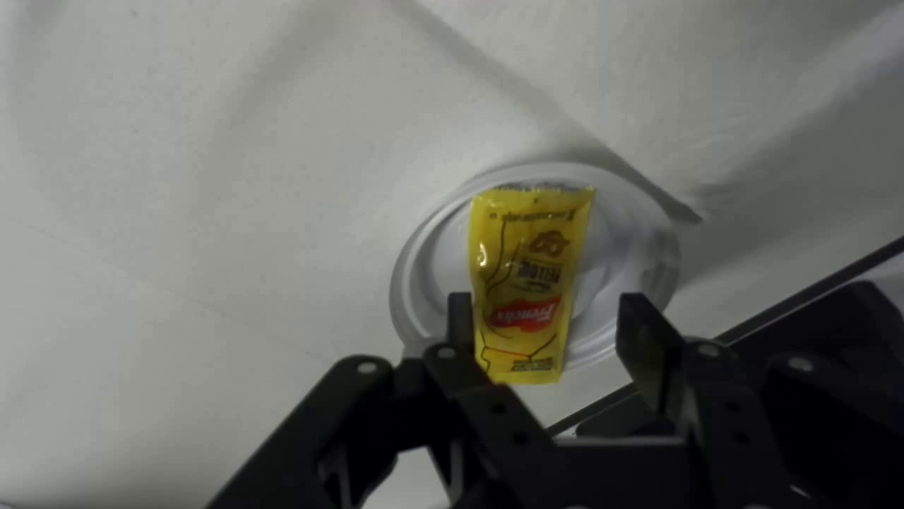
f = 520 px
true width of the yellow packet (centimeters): 4
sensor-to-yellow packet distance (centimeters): 17
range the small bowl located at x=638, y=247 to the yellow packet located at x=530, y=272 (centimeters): 4
